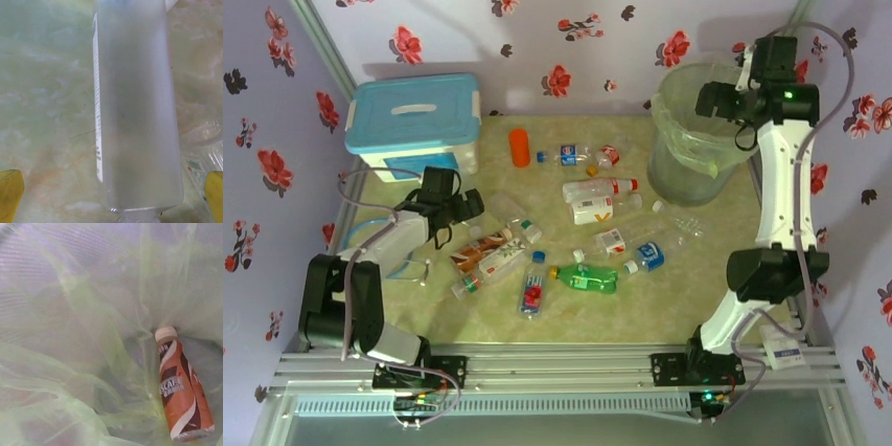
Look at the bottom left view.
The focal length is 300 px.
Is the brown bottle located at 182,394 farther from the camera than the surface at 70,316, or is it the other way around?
I think the brown bottle located at 182,394.
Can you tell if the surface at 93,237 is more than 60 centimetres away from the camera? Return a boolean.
False
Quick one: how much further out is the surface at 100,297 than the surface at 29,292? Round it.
I'd say 8 centimetres.
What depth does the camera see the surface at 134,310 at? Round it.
39 centimetres from the camera.
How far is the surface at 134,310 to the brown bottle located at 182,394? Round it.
They're about 12 centimetres apart.
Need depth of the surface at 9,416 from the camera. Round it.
21 centimetres, roughly.
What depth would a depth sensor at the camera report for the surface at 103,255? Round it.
28 centimetres, roughly.
